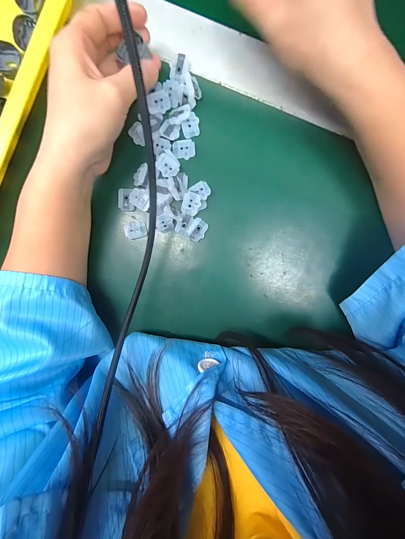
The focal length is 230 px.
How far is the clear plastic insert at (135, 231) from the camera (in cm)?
23.5
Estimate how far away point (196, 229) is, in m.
0.23
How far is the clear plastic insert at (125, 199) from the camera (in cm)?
23.1
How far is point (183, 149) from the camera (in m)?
0.22
